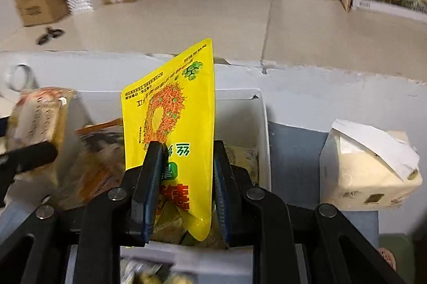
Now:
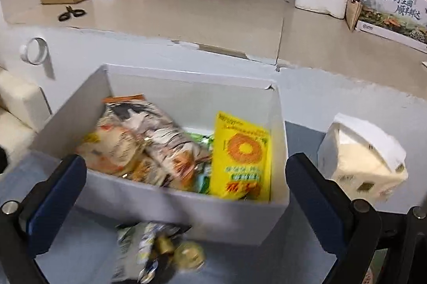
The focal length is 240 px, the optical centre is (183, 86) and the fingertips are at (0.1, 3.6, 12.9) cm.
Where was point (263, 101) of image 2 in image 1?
[248, 113]
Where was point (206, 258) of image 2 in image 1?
out of view
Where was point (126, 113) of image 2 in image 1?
[97, 145]
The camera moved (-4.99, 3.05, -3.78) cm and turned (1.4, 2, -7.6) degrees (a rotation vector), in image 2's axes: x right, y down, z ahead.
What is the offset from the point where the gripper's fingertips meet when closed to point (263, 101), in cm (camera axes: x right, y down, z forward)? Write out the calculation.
Match in image 1: (248, 113)
Lens distortion: small
Corrected for the turn = (248, 113) rotated by (-1.4, -2, 7.6) degrees = (235, 126)
Parallax in x = 235 − 263 = -28 px
Pixels from centre = 235 − 183 = 52 px
Depth = (focal length × move right − pixels from centre × move ahead) / parallax = (240 × (-4.99) − 52 × (-3.78)) / (-28) = (-1197.6 − (-196.56)) / (-28) = -1001.04 / (-28) = 35.8 cm
Right of the camera ≈ 12.3 cm
Down from the camera ≈ 2.2 cm
From the fingertips = (right, down, depth) − fingertips = (12.3, 2.2, 35.8) − (0.1, 3.6, 12.9) = (12.2, -1.4, 22.9) cm
Between the fingers? no
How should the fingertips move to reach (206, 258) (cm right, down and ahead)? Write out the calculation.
Match in image 1: out of view, so can't triangulate
Depth by eye ≈ 23.6 cm
Right of the camera ≈ 2.7 cm
Down from the camera ≈ 20.9 cm
From the fingertips = (right, down, depth) − fingertips = (2.7, 20.9, 23.6) − (0.1, 3.6, 12.9) = (2.6, 17.3, 10.7) cm
Between the fingers? no
